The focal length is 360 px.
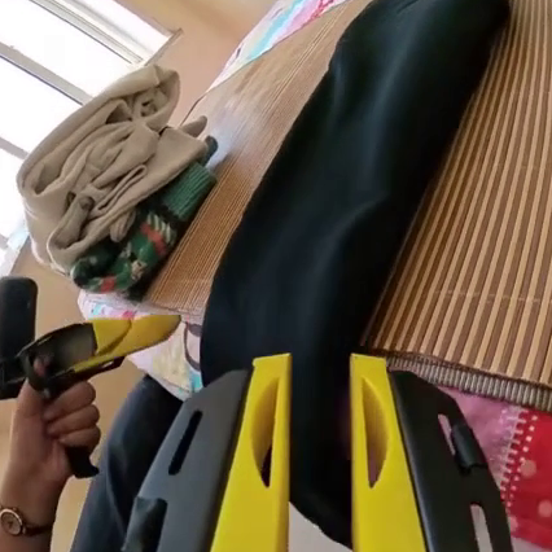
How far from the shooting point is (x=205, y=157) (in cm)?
61.3

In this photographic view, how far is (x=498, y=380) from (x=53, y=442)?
13.37 inches

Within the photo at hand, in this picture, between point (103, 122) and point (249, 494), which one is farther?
point (103, 122)

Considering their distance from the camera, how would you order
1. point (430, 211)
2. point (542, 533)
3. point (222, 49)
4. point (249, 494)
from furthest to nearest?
point (222, 49) → point (430, 211) → point (542, 533) → point (249, 494)

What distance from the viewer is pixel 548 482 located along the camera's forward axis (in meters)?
0.11

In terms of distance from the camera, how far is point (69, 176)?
0.49 m

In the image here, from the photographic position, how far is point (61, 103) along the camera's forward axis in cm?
152.3

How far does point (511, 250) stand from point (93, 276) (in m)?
0.54

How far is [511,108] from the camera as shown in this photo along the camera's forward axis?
0.23 m

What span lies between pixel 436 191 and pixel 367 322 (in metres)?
0.11

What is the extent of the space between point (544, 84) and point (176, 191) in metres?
0.50

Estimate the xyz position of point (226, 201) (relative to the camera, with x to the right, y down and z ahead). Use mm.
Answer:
(-69, -104, 511)

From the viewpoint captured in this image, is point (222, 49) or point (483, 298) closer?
point (483, 298)

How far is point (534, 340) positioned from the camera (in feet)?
0.45

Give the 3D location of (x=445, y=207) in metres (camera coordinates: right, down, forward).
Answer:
(0.107, -0.048, 0.223)

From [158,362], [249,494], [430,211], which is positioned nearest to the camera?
[249,494]

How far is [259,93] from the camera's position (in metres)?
0.72

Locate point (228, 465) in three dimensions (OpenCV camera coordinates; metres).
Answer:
(-0.012, 0.042, 0.074)

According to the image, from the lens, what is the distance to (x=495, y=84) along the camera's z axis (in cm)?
25.7

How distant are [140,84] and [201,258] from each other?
341 millimetres

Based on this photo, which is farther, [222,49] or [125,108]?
[222,49]

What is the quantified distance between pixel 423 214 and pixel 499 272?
7.7 cm

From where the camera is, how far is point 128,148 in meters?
0.56
